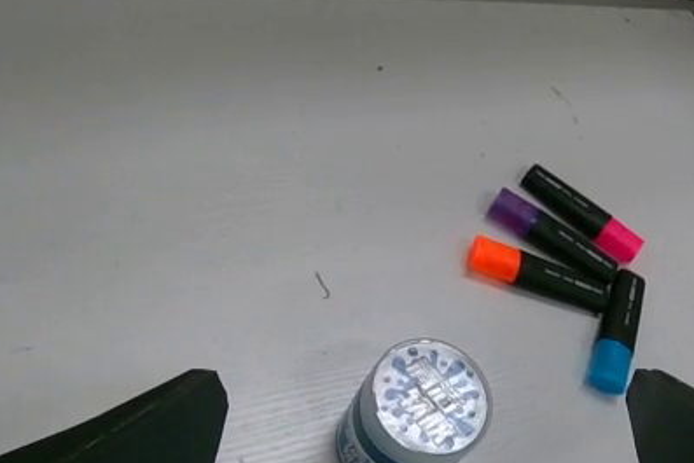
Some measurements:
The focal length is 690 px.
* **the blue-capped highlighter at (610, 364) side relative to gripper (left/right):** right
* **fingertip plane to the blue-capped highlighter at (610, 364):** 0.18 meters
